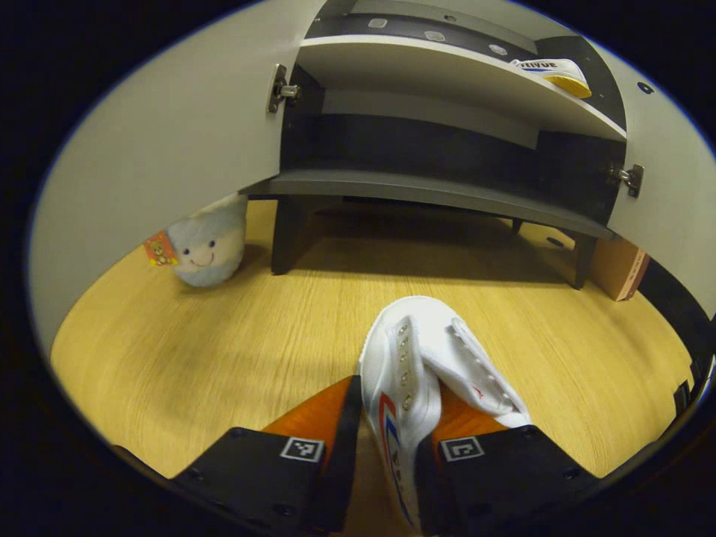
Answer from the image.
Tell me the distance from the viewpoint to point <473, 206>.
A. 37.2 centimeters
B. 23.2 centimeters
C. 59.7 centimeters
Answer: B
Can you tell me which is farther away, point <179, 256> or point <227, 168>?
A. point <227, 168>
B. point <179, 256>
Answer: B
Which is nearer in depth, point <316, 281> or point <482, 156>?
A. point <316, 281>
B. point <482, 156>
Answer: A
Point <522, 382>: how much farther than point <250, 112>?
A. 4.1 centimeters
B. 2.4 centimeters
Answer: B
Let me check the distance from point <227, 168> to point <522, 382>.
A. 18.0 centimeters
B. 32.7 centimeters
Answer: B
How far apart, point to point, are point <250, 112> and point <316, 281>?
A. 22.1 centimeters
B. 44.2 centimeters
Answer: A
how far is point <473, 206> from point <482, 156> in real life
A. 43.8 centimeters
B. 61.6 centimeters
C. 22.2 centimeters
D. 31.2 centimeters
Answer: D
